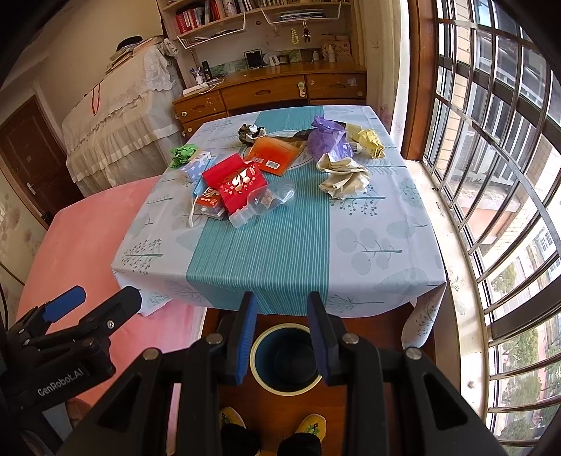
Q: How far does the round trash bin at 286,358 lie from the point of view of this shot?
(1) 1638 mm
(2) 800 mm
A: 2
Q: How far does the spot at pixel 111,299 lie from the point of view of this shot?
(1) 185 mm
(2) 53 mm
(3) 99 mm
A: 3
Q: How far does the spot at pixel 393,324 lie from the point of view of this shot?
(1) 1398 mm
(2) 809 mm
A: 2
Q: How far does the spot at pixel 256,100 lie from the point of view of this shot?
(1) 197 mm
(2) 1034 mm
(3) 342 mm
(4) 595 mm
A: 2
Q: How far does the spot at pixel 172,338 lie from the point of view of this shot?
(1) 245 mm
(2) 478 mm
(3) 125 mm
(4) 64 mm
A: 2
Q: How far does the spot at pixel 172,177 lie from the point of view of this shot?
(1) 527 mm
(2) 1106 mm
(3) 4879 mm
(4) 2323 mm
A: 1
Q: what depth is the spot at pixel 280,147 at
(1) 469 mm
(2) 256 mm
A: 1
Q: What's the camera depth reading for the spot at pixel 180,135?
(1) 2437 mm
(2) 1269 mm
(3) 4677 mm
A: 2
